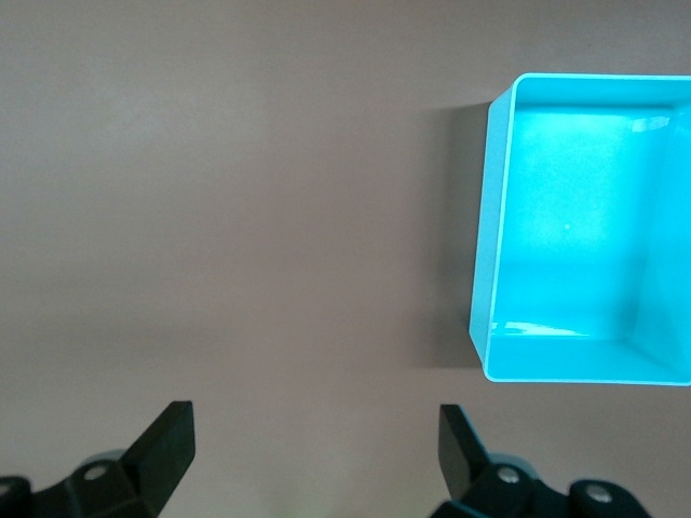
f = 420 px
From the viewpoint of this photo, the spot at (574, 288) is 0.53 m away.
From the viewpoint of this photo, the spot at (344, 425) is 0.57 m away.
From the viewpoint of this photo, the spot at (522, 35) is 0.46 m away.
From the viewpoint of this photo, the spot at (613, 283) is 0.53 m away.
From the viewpoint of this photo, the spot at (367, 100) is 0.48 m away.
From the viewpoint of this photo, the spot at (667, 408) is 0.56 m away.
The real-world distance between the spot at (124, 319) and the spot at (613, 283) is approximately 0.63 m.
